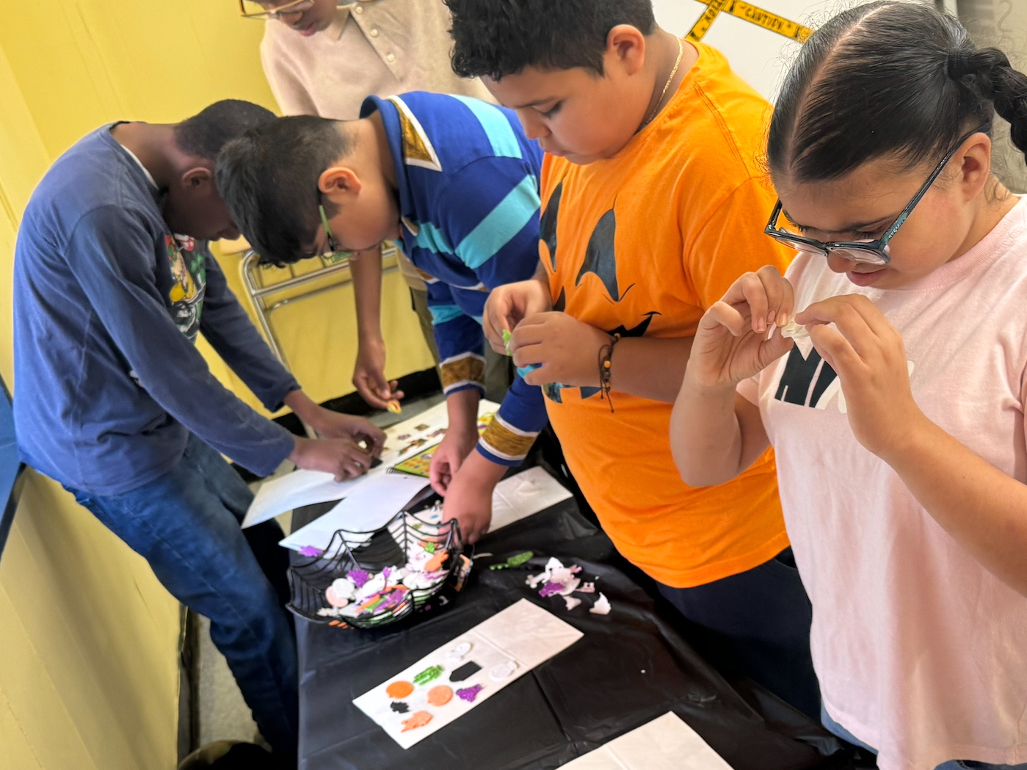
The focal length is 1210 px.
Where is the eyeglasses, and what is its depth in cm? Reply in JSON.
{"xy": [871, 247], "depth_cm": 88.1}
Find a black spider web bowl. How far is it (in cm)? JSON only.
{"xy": [374, 562], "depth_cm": 163.5}
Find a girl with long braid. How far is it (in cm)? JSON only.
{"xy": [949, 422], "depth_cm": 88.9}
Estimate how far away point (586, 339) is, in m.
1.18
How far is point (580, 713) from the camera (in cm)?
132.7
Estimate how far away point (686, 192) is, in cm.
109.4
